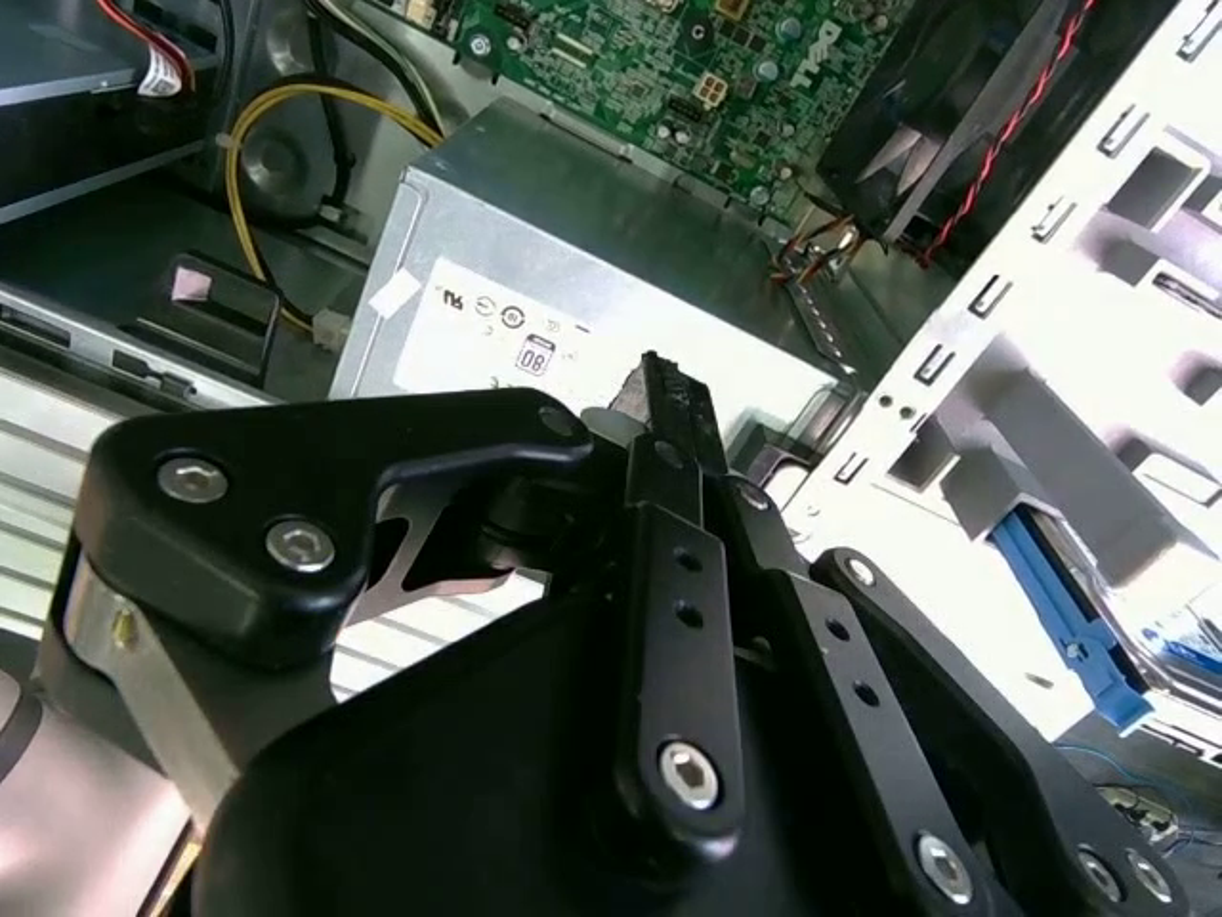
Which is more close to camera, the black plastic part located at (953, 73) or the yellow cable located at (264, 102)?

I'd say the black plastic part.

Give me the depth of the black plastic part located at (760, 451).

About 22 cm.

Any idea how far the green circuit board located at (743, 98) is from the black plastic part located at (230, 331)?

Best guess: 21 cm.

